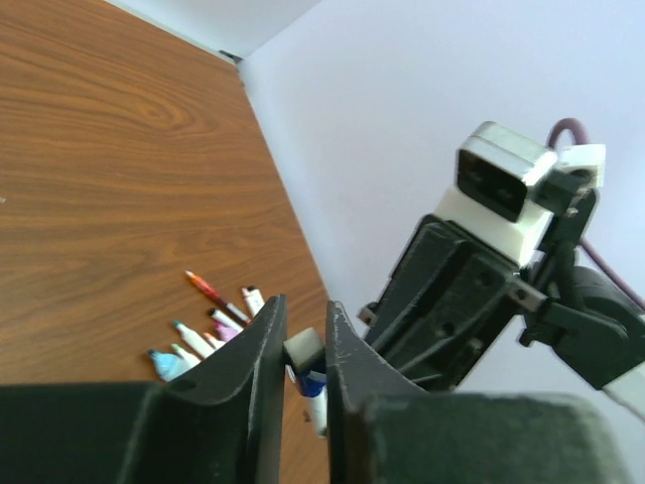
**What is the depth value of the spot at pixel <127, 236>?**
It's roughly 38.0 cm from the lens.

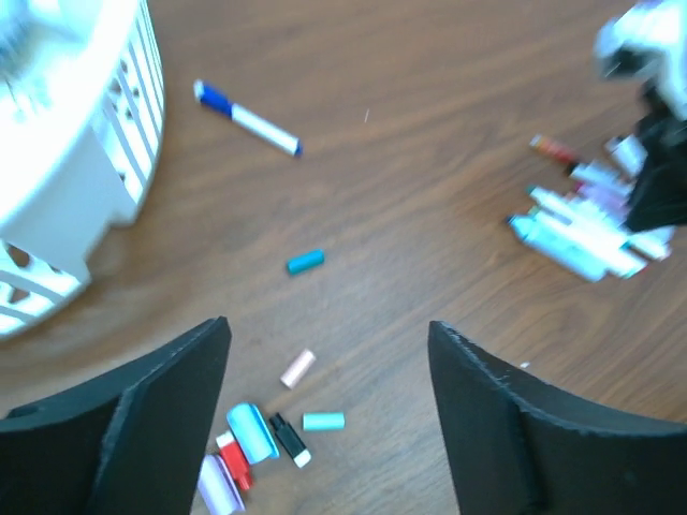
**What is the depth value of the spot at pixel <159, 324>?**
It's roughly 31.9 cm from the lens.

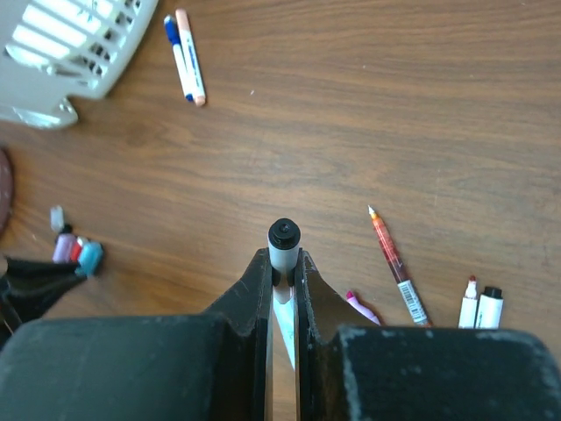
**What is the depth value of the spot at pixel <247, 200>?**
It's roughly 33.9 cm from the lens.

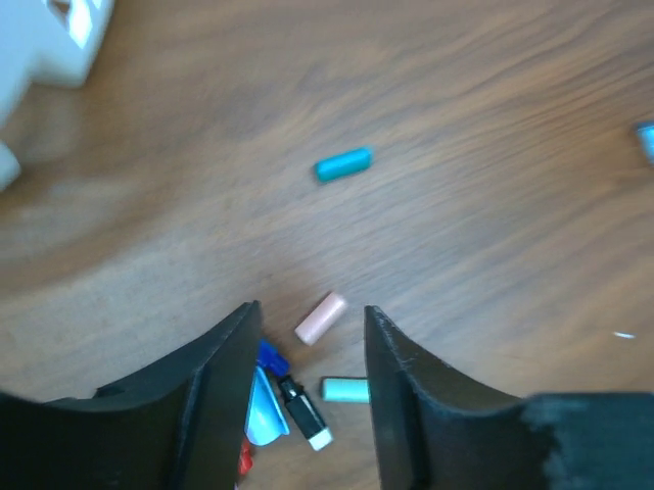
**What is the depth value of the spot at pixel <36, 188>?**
It's roughly 20.6 cm from the lens.

